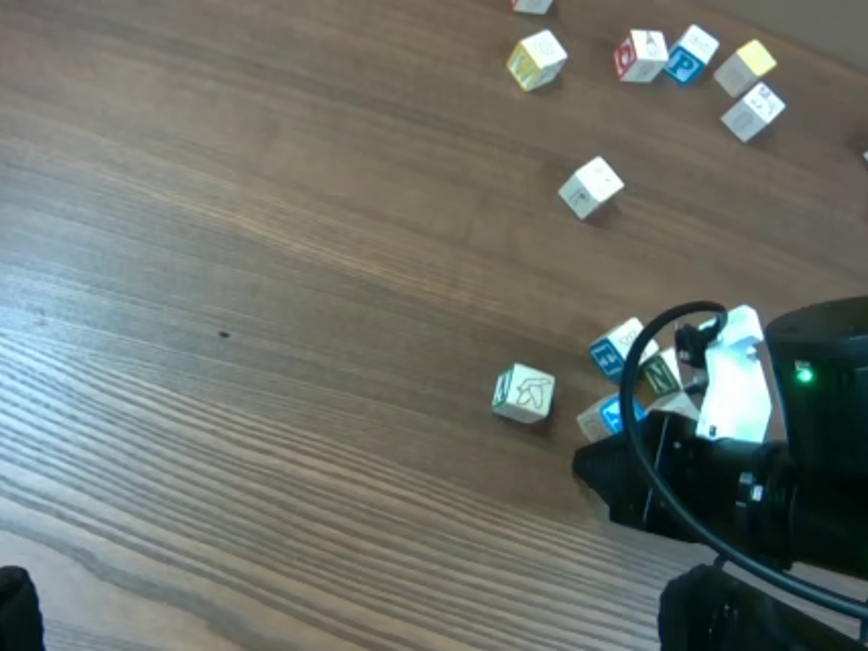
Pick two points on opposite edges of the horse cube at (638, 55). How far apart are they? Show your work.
Physical size ≈ 4.2 cm
Edges: (614, 55), (667, 55)
Size in the image = 667 - 614 = 53 px
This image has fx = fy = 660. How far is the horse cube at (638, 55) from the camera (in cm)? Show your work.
Depth = focal length × physical size / size in the image = 660 × 4.2 / 53 = 52.3 cm
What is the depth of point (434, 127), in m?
0.520
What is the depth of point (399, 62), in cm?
53.1
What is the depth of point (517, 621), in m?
0.427
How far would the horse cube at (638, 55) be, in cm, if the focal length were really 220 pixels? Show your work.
Depth = focal length × physical size / size in the image = 220 × 4.2 / 53 = 17.4 cm
